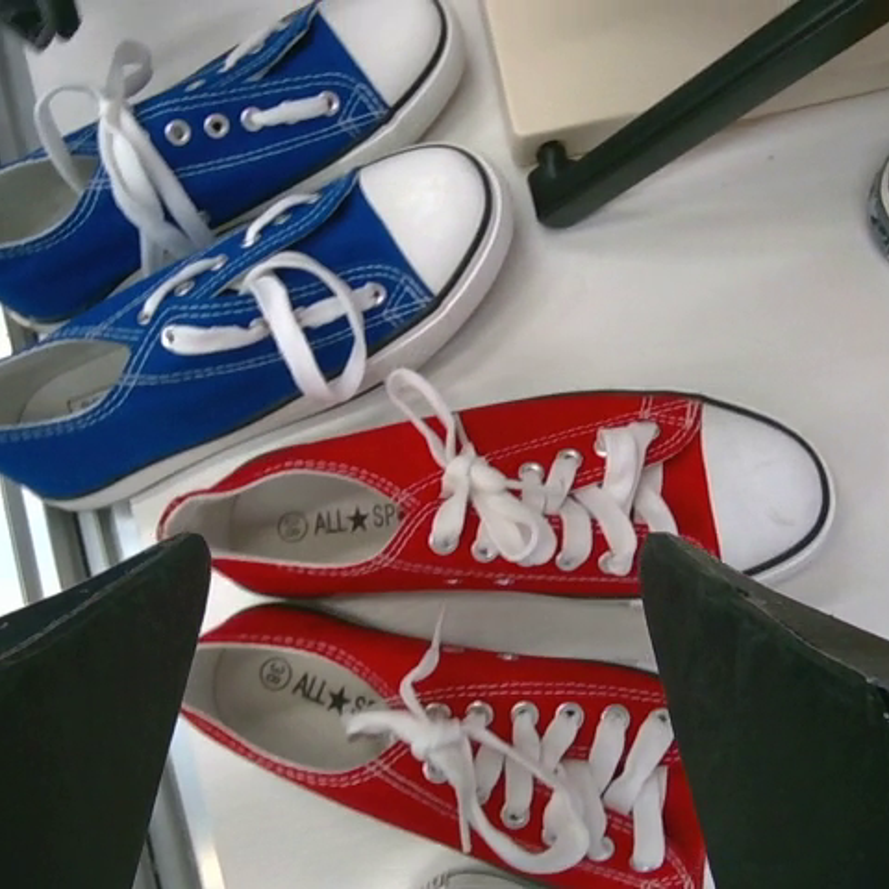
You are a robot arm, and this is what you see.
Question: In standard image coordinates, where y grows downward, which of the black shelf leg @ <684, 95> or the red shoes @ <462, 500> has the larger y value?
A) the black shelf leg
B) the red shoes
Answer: B

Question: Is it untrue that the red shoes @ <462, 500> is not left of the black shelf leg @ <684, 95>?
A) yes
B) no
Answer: A

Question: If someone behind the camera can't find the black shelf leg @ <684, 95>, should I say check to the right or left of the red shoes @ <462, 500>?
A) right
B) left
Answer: A

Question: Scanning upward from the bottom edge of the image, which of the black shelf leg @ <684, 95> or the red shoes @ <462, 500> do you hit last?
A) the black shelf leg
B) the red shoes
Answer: A

